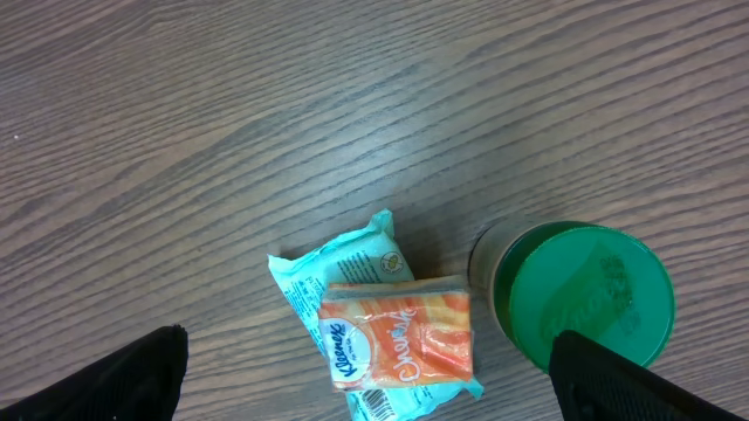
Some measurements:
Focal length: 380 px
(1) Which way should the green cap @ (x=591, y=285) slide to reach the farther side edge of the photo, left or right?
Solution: left
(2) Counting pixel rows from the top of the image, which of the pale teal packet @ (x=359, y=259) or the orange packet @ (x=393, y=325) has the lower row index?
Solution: the pale teal packet
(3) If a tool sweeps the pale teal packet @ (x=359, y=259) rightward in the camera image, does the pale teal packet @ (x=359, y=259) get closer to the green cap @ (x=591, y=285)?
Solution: yes
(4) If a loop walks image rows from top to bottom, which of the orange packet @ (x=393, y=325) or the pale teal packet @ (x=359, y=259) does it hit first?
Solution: the pale teal packet
